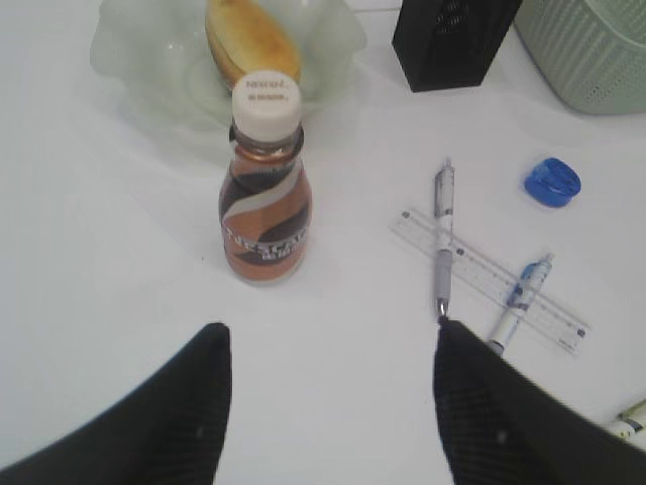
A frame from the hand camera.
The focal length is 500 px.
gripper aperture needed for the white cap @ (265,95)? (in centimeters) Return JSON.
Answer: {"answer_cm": 3.1}
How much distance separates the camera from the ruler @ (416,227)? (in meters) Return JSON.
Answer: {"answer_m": 0.386}
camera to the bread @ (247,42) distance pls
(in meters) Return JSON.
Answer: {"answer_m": 0.394}
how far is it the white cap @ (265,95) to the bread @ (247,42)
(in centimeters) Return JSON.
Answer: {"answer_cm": 18.9}
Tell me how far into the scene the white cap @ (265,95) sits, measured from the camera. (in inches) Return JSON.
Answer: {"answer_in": 9.0}
